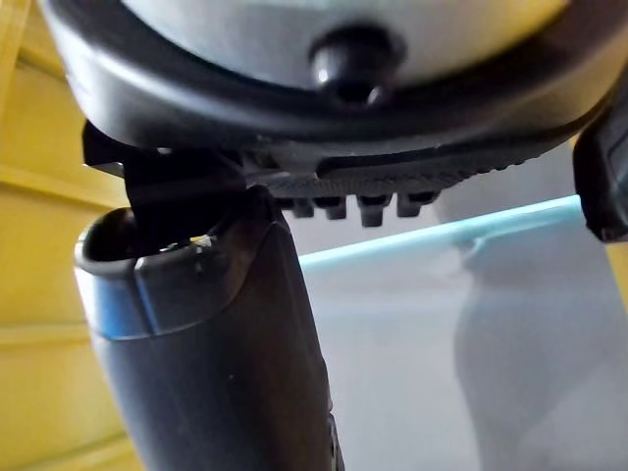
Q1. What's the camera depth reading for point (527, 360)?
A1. 20.3 centimetres

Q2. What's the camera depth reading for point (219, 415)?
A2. 6.0 centimetres

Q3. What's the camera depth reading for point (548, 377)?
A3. 19.9 centimetres

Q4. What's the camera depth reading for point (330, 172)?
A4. 7.3 centimetres

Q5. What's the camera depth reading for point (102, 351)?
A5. 6.1 centimetres

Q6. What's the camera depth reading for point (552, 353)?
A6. 19.7 centimetres

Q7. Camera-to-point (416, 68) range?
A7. 5.2 centimetres

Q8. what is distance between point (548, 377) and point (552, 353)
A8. 1.7 centimetres

